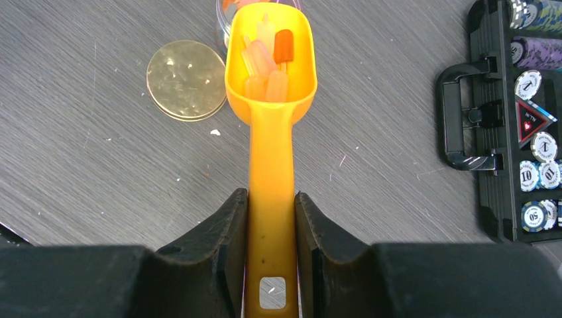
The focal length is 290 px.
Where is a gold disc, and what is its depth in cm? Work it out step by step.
Position in the image: (186, 65)
Edges: (186, 40), (186, 120)
Size in pixels = 120 - 40 = 80 px
Real size ≈ 8.4 cm
Depth = focal length · real size / size in pixels = 290 · 8.4 / 80 = 30.4 cm
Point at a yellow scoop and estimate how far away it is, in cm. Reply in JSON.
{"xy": [270, 117], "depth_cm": 15.4}
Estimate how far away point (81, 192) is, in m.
0.276
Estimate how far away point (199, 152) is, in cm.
30.6
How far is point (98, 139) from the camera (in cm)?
28.1
